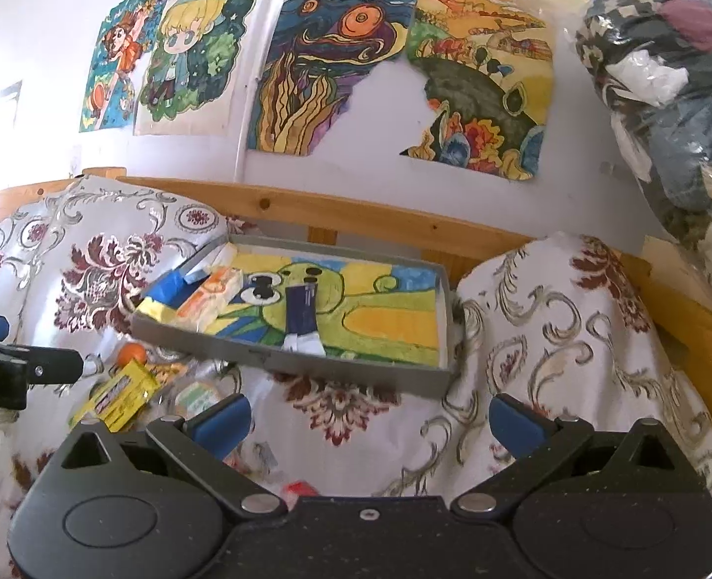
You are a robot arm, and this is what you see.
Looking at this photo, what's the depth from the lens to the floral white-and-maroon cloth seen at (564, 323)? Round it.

about 32 cm

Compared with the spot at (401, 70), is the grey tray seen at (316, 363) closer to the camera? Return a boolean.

true

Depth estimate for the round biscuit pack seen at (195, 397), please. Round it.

about 30 cm

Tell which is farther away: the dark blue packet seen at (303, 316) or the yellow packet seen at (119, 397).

the dark blue packet

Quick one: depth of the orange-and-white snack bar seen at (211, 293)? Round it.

about 42 cm

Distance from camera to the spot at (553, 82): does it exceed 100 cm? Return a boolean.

false

